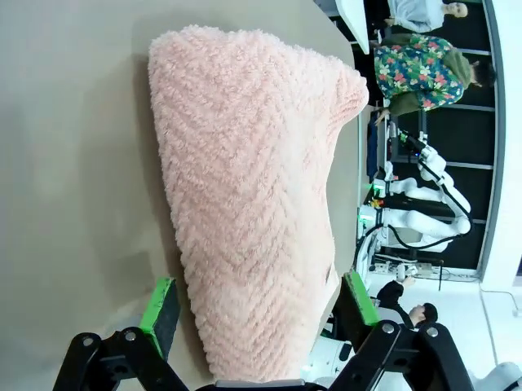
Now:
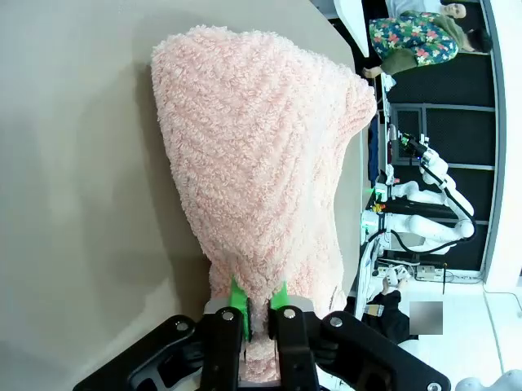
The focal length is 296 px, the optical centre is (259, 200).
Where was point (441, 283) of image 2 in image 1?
[438, 281]
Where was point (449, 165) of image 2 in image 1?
[448, 163]
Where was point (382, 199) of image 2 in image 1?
[381, 195]
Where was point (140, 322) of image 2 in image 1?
[158, 273]
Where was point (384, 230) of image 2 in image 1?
[381, 224]
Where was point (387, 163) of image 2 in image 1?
[386, 160]
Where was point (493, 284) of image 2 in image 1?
[490, 283]
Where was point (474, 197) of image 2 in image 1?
[472, 196]
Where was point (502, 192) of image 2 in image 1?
[500, 192]
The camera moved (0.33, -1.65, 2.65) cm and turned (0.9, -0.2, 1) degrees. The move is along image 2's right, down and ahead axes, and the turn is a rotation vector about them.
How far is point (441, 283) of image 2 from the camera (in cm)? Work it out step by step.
Match in image 1: (438, 281)
Lens distortion: too large to triangulate
Depth ≈ 401.7 cm
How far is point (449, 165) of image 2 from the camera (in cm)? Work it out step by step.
Match in image 1: (448, 163)
Lens distortion: too large to triangulate
Depth ≈ 381.1 cm
